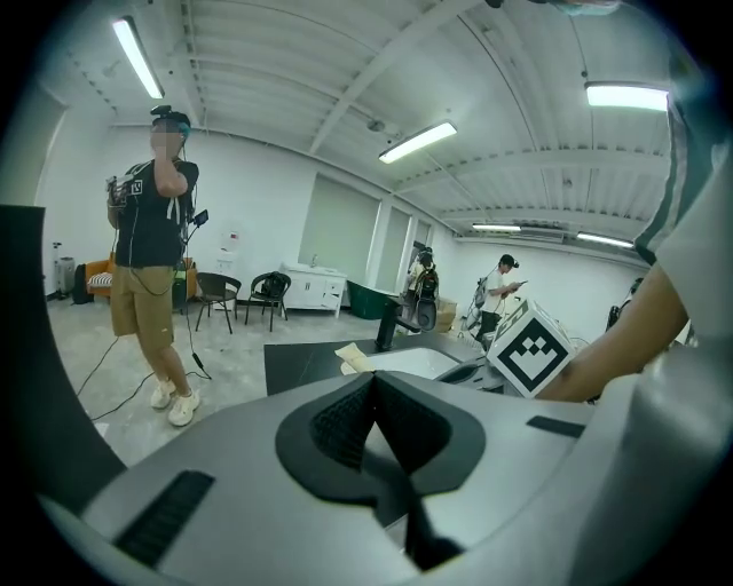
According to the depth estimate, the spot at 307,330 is 229 centimeters from the camera.
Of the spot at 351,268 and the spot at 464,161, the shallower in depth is the spot at 464,161.
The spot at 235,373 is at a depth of 114 centimeters.
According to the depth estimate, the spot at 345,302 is 355 centimeters from the camera.
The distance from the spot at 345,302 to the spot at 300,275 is 126 centimeters.
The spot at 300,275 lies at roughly 253 centimeters from the camera.
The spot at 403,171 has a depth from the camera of 288 centimeters.
